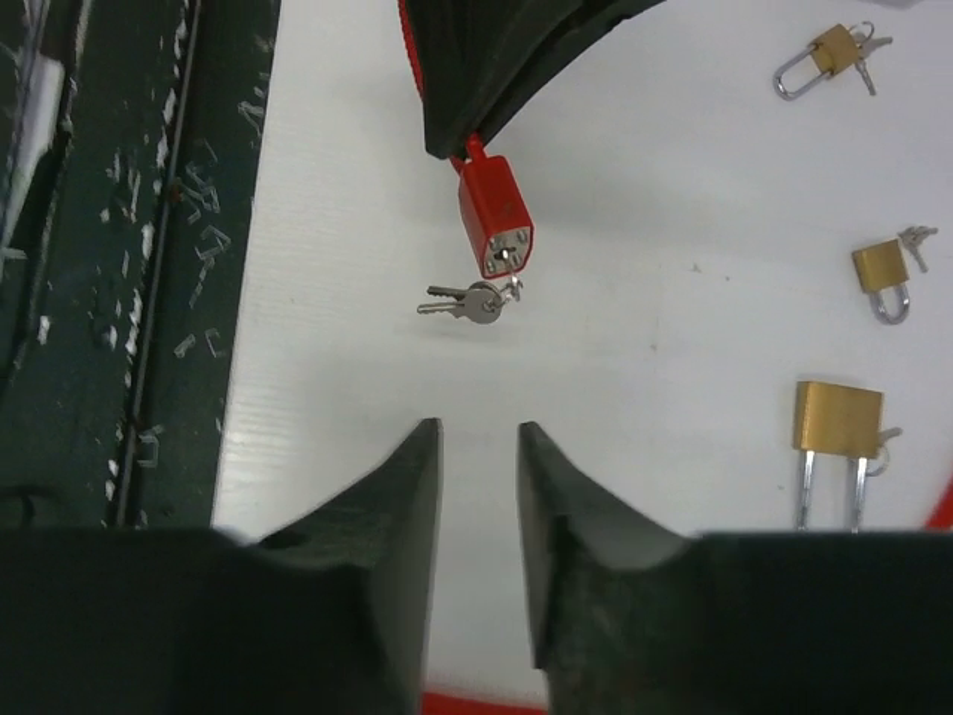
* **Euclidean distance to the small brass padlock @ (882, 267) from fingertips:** 15.3 inches.
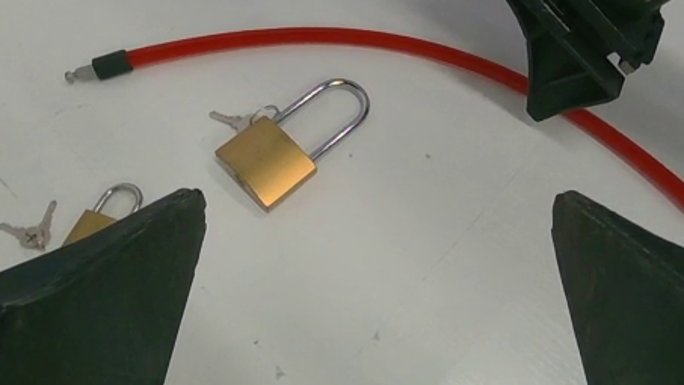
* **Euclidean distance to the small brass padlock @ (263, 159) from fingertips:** 10.5 inches.
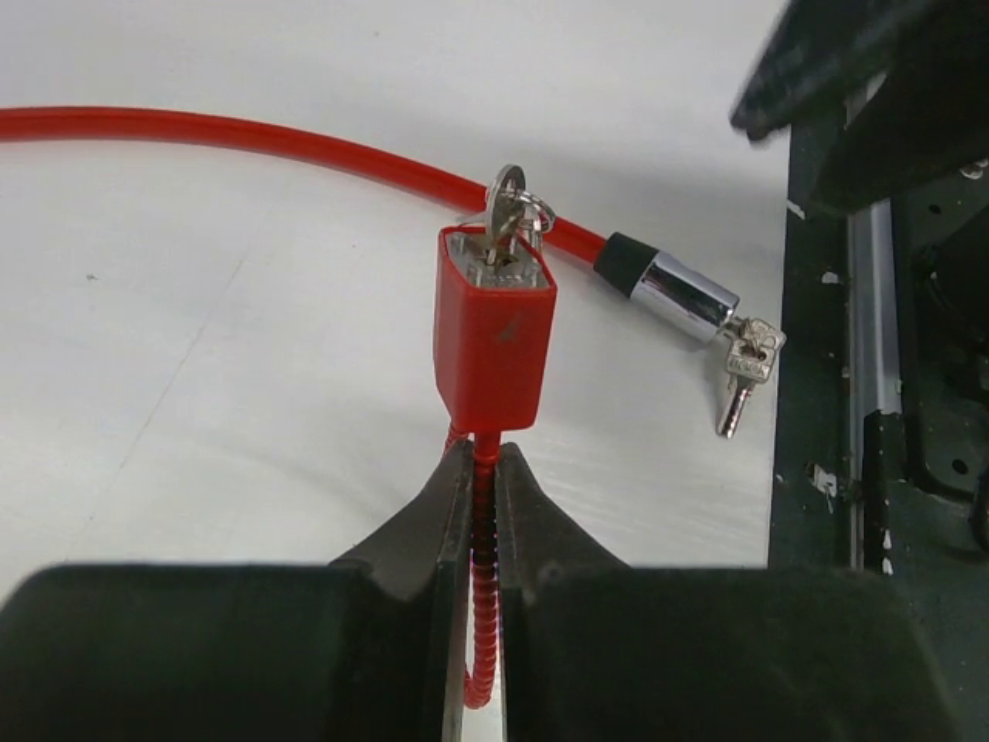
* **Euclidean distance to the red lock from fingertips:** 2.3 inches.
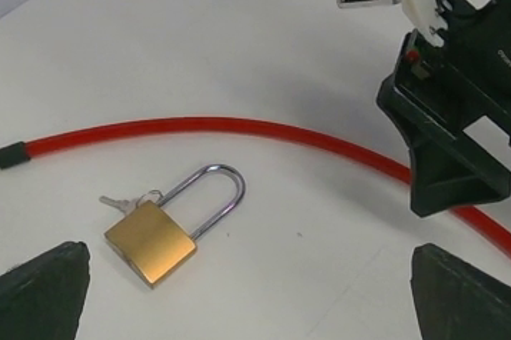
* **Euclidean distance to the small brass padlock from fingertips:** 10.9 inches.
